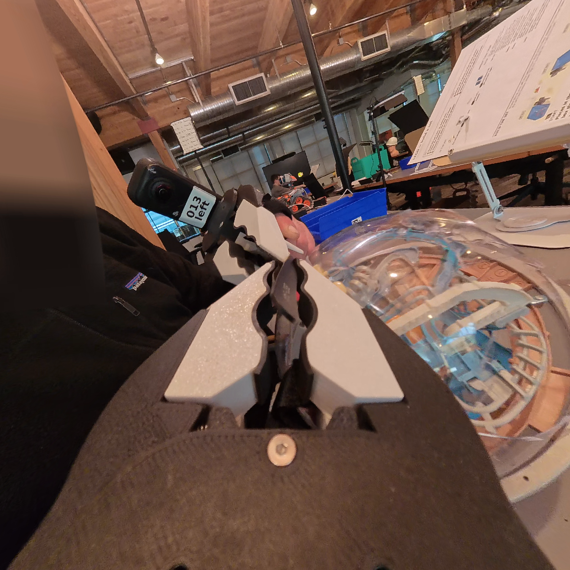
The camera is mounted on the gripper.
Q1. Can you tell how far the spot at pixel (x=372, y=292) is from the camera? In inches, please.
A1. 6.3 inches

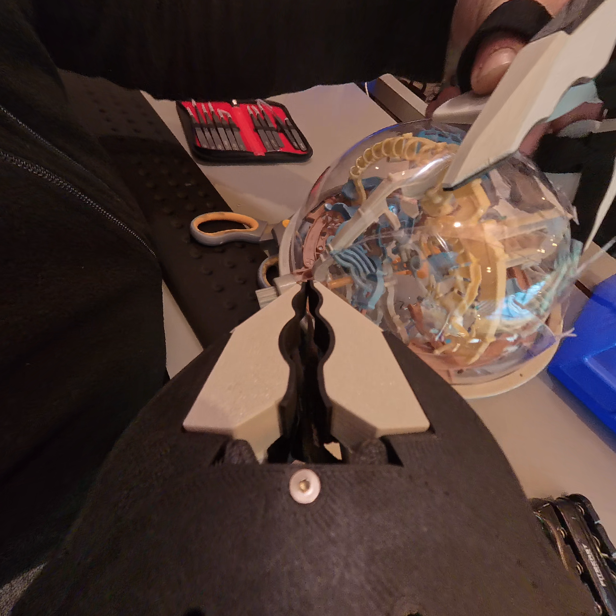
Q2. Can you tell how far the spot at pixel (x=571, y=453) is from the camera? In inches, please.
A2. 10.5 inches

